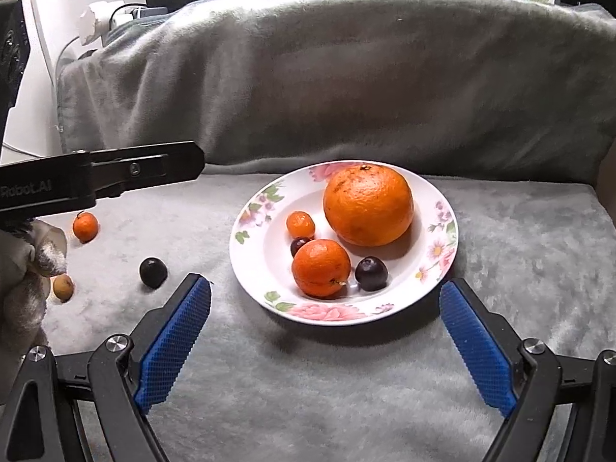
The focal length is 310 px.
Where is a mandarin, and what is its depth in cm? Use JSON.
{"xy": [321, 261], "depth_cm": 20.4}
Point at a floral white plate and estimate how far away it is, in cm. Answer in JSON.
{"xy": [443, 244], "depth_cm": 21.6}
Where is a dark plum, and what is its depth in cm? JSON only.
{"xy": [153, 271], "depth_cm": 24.1}
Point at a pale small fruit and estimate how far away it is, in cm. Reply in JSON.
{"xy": [63, 288], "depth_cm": 22.8}
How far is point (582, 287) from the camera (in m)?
0.18
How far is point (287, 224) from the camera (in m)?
0.27
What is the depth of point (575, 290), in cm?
18.0
